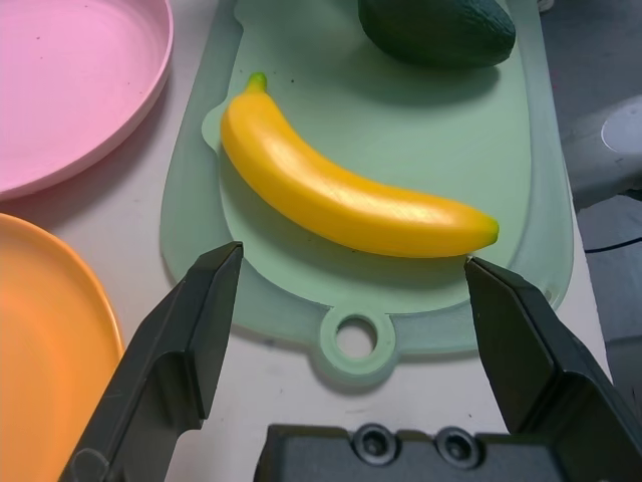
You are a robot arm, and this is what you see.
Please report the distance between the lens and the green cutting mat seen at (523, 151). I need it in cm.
22.6 centimeters
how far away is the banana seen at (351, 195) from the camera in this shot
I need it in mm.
185 millimeters
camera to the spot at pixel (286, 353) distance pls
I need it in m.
0.185 meters
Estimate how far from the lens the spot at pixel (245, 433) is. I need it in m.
0.172 meters
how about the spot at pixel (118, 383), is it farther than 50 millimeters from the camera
yes
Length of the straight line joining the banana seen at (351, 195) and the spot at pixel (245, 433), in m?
0.116 meters
